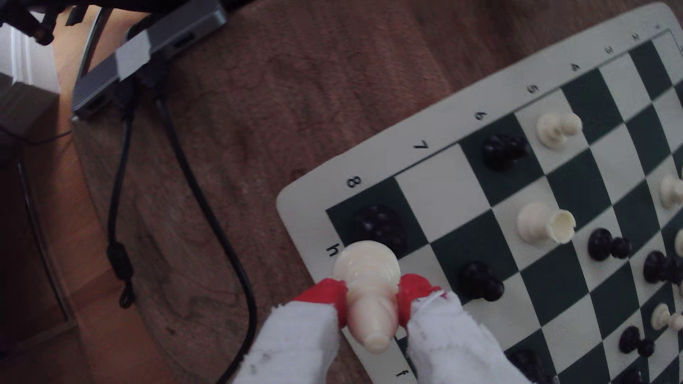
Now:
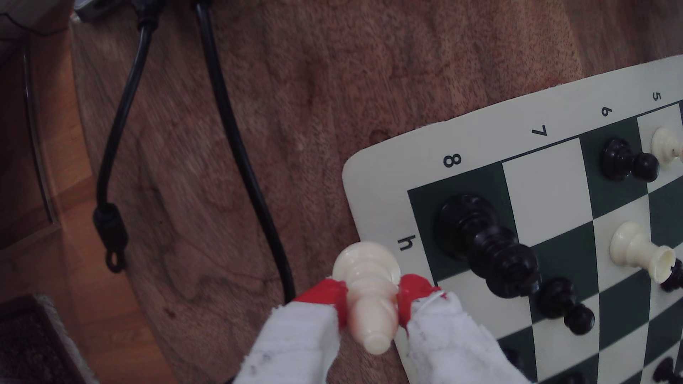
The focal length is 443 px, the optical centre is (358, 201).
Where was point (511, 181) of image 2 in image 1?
[405, 190]
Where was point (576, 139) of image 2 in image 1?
[456, 144]
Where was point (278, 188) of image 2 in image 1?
[234, 223]
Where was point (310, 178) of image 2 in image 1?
[254, 212]
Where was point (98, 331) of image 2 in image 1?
out of view
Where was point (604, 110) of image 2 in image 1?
[478, 115]
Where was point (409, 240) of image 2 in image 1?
[335, 248]
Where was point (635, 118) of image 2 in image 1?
[512, 114]
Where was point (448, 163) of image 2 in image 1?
[351, 184]
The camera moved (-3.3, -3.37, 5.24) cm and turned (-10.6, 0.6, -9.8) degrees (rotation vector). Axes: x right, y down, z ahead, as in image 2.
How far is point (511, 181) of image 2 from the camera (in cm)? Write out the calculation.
Match in image 1: (405, 190)
Lens distortion: too large to triangulate
Estimated depth ≈ 15.5 cm
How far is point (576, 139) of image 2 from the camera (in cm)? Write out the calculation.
Match in image 1: (456, 144)
Lens distortion: too large to triangulate
Estimated depth ≈ 15.3 cm
